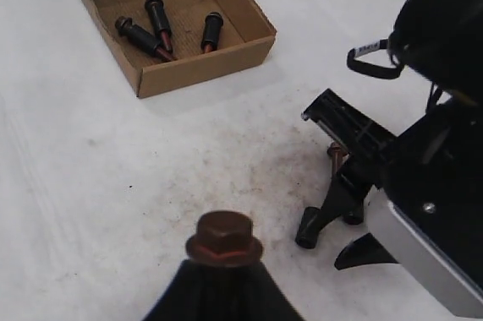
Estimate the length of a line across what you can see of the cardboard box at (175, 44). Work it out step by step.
Actual size ≈ 16.8 cm
Edge pixels: (107, 44), (272, 44)
Apparent size = 272 − 107 = 165 px
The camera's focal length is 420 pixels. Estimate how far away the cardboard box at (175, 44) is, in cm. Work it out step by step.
Distance from the camera = focal length × actual size ÷ apparent size = 420 × 16.8 ÷ 165 = 42.8 cm
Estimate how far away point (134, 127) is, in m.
0.39
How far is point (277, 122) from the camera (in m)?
0.43
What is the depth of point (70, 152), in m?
0.36
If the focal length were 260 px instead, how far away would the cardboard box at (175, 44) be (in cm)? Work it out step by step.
Distance from the camera = focal length × actual size ÷ apparent size = 260 × 16.8 ÷ 165 = 26.5 cm
